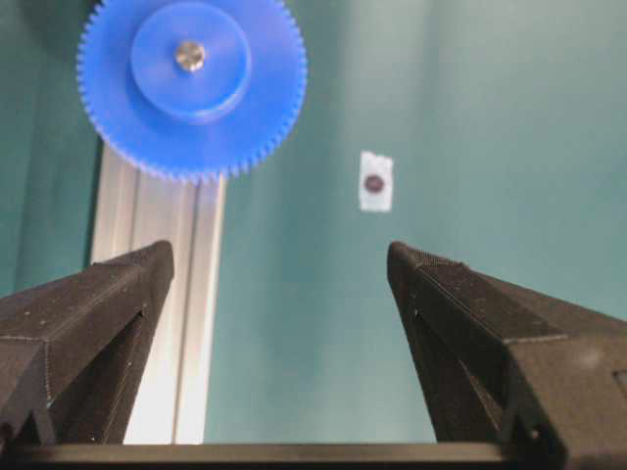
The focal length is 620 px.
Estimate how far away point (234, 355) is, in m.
0.307
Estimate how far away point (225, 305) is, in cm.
31.1
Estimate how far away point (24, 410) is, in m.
0.089
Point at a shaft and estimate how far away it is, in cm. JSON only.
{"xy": [188, 55], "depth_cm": 25.4}
